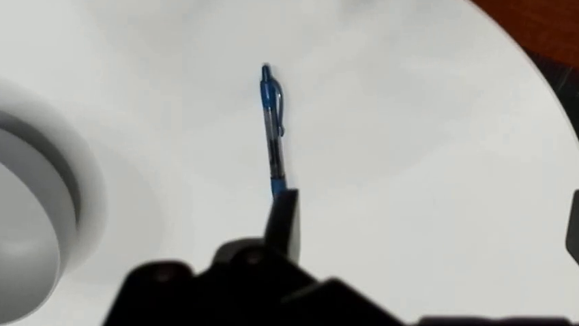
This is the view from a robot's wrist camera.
Q: camera to the pen seen at (273,139) distance pls
[mm] Digits only.
A: 388
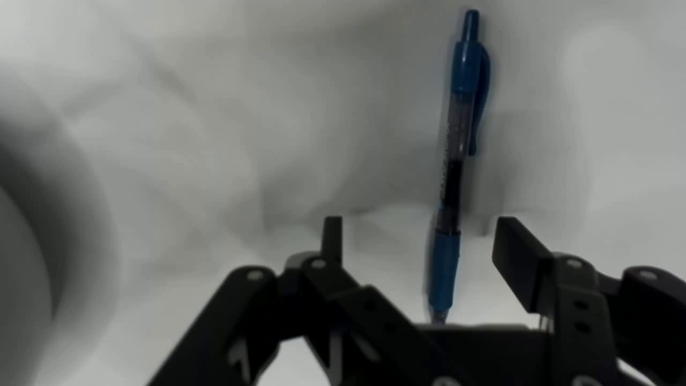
Q: camera to the spot at (461,93) distance pls
[mm] Digits only.
A: 154
